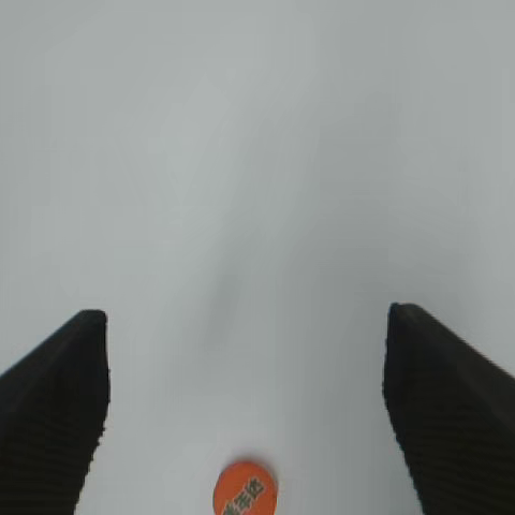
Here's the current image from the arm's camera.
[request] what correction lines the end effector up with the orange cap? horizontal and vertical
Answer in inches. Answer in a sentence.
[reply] I'd say 0.0 inches to the left and 4.8 inches down.
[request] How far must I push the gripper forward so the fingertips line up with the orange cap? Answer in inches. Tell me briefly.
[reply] Looks like 2.6 inches.
